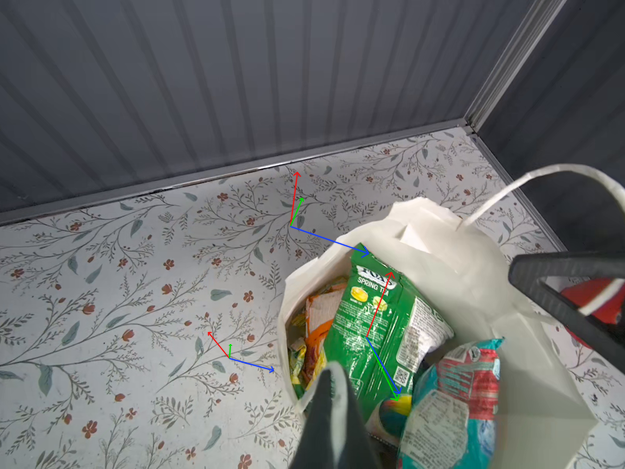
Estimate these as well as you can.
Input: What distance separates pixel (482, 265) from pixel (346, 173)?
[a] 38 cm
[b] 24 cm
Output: [a] 38 cm
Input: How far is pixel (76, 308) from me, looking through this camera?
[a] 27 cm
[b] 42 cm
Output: [b] 42 cm
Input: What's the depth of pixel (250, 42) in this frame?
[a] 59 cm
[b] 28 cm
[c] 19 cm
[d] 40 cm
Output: [d] 40 cm
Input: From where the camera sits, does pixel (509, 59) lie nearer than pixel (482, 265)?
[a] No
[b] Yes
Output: [a] No
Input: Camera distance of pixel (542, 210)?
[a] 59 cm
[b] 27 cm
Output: [a] 59 cm
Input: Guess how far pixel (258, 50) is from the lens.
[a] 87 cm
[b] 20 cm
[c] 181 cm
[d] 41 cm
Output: [d] 41 cm
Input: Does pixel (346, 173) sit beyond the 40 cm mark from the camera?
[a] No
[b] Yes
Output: [b] Yes
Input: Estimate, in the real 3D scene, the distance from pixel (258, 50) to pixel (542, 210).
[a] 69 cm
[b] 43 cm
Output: [a] 69 cm
